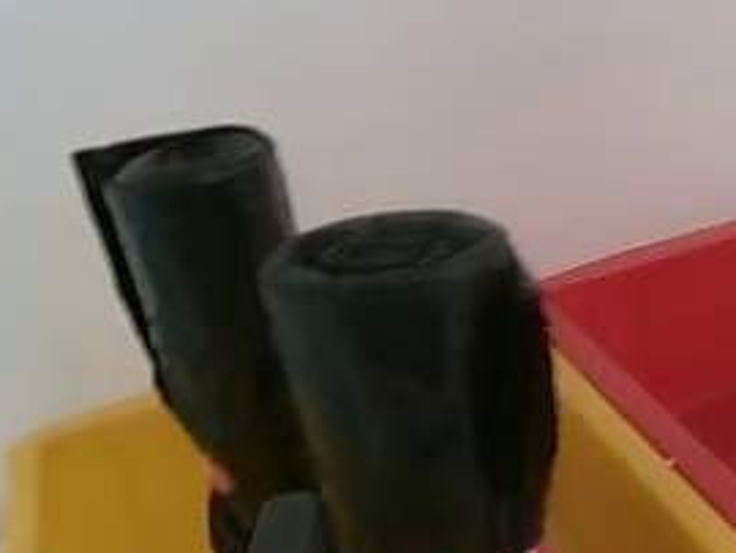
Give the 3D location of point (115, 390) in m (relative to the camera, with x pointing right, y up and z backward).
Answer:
(-0.100, -0.047, -0.451)

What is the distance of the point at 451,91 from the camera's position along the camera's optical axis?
0.425 m

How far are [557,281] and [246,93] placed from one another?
0.135 meters

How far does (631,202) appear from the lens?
1.505ft

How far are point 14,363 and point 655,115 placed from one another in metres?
0.274

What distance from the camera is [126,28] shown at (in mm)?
390

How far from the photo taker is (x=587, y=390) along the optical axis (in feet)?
1.131

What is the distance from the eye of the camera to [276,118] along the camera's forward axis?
41.2cm

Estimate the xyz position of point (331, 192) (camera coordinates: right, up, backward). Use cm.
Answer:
(-1.3, 3.1, -42.7)

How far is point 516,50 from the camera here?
1.400ft

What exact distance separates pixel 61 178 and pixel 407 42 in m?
0.134

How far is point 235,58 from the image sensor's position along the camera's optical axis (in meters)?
0.402

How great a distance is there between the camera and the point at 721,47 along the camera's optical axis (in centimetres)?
45.0

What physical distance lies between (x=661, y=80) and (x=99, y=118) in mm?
220
